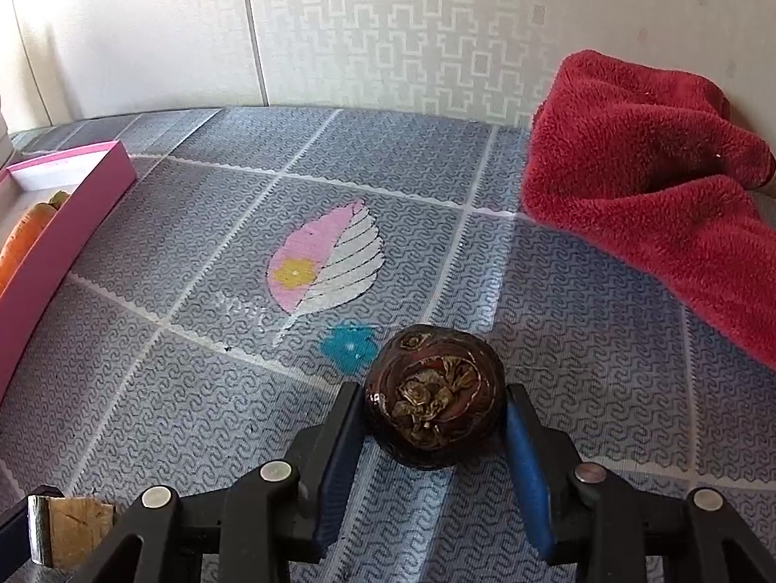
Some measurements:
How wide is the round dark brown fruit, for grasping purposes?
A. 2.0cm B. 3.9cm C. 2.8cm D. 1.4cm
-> B
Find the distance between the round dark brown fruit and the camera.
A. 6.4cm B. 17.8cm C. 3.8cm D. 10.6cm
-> D
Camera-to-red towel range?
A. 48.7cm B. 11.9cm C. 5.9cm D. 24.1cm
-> B
